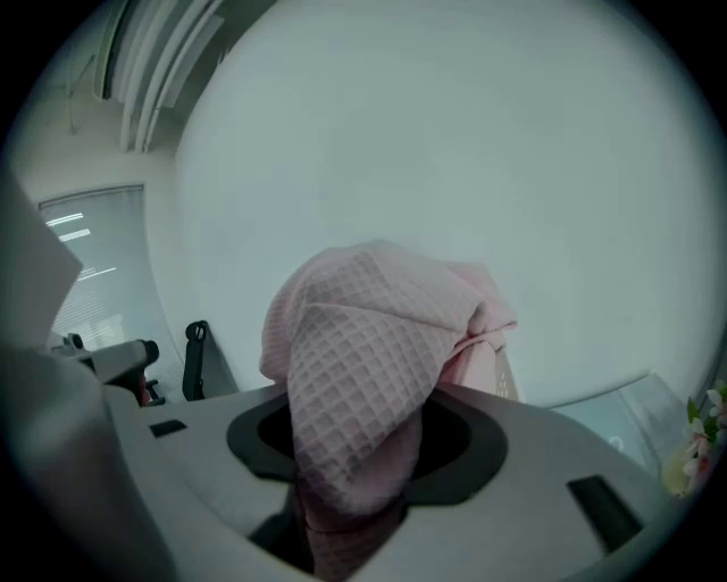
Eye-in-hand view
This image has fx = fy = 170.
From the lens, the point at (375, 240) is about 303 mm away.
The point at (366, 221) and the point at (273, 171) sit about 302 mm from each other.
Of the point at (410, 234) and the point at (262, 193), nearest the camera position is the point at (410, 234).
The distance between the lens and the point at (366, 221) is 300 mm.
